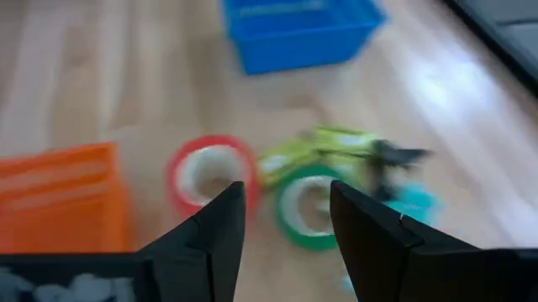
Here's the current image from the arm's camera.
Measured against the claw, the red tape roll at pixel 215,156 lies left.
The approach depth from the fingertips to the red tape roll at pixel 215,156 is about 9.1 cm.
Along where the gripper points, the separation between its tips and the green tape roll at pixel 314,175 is 10.9 cm.
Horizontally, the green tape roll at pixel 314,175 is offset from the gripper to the right.
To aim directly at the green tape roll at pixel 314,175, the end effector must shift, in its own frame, down.
